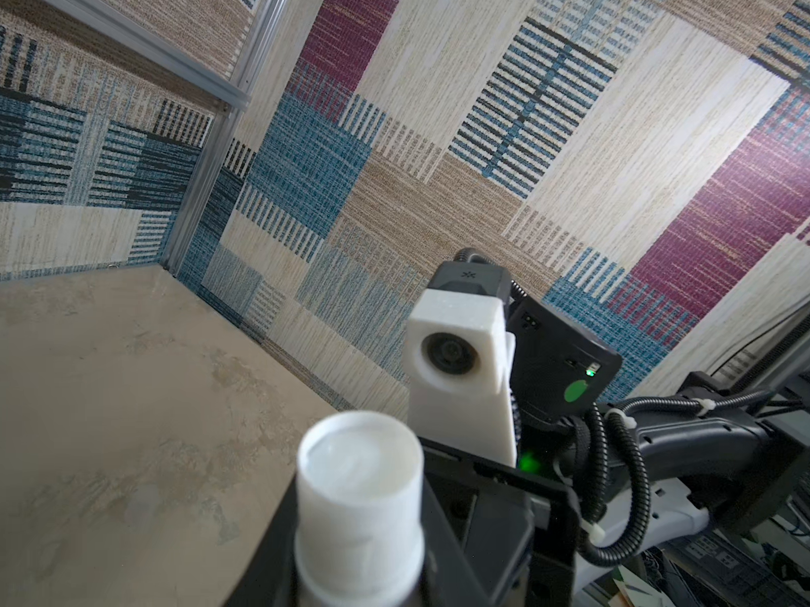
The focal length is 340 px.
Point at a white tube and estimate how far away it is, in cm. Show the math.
Pixel: (339, 567)
Edge pixels: (298, 509), (419, 509)
Size in the image = 419 - 298 = 121 px
Real size ≈ 2.2 cm
Distance from the camera = focal length · real size / size in the image = 340 · 2.2 / 121 = 6.2 cm
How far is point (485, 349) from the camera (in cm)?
11.8
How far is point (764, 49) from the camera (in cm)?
46.8
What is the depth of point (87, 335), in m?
0.502
